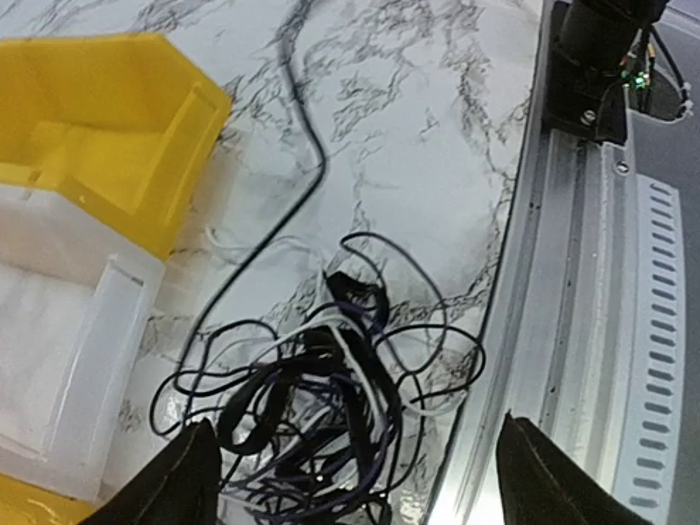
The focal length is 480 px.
* **nearer jaws the yellow bin near (108, 122) vs the white bin near (23, 299):** the white bin
